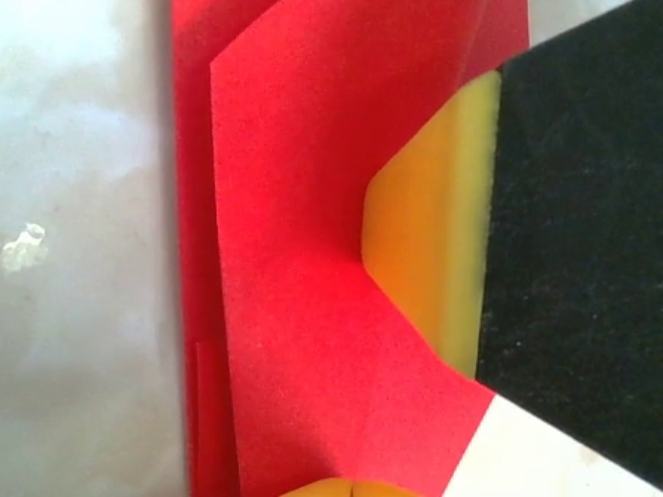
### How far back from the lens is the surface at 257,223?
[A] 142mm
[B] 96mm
[B]

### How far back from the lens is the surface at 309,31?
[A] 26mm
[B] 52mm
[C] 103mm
[C]

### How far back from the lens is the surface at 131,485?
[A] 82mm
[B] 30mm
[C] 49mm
[A]

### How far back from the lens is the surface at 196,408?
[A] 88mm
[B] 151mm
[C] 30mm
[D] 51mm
[A]

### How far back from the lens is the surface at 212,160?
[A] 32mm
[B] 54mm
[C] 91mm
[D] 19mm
[C]

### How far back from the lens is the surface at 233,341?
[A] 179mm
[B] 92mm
[B]

